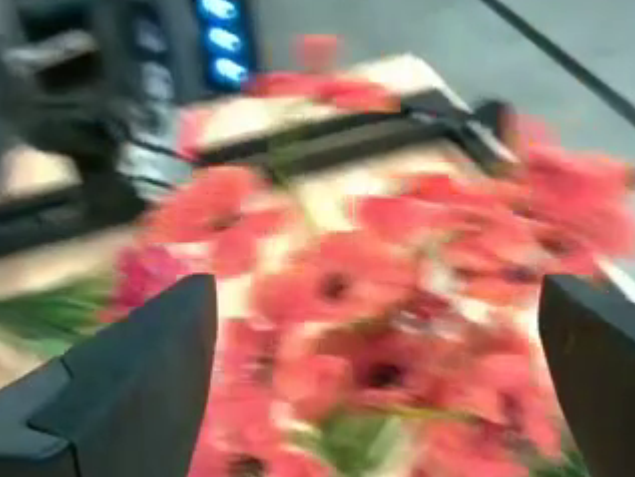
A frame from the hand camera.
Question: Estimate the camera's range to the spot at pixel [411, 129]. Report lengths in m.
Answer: 0.688 metres

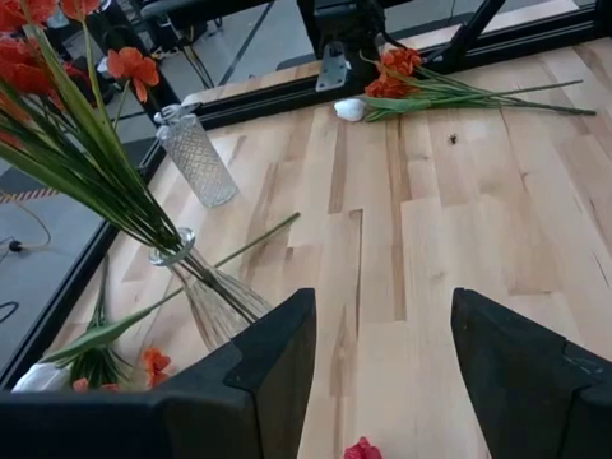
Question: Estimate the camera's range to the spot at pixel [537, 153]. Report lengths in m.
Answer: 0.439 metres

